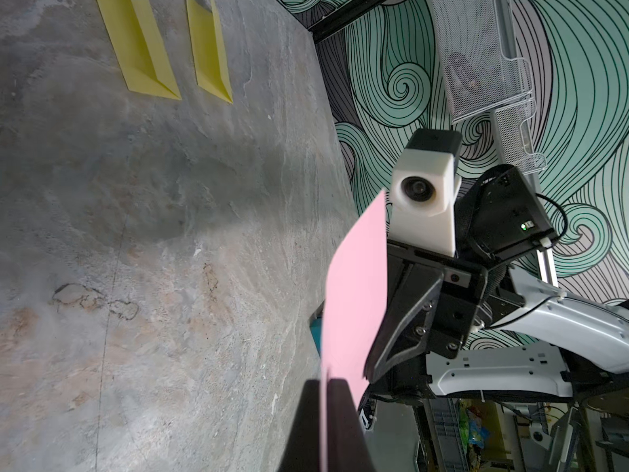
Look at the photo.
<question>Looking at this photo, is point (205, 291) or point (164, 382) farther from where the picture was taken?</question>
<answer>Point (205, 291).</answer>
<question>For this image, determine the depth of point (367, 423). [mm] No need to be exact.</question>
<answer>528 mm.</answer>
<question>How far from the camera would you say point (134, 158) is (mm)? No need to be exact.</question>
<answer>262 mm.</answer>
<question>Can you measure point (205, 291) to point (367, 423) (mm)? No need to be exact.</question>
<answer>432 mm.</answer>
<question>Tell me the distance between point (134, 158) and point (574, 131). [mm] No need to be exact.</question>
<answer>819 mm.</answer>
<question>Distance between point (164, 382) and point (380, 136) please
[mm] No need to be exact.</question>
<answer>718 mm.</answer>
